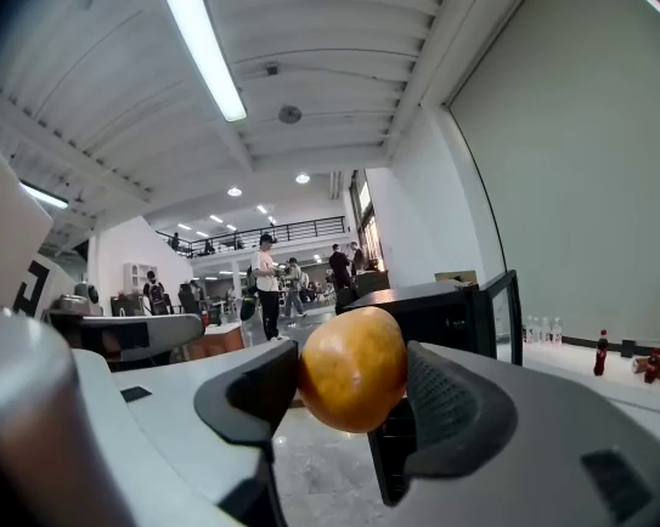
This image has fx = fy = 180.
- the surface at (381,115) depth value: 1.89 m
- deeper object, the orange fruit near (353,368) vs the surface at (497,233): The surface at (497,233)
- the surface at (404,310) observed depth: 0.51 m
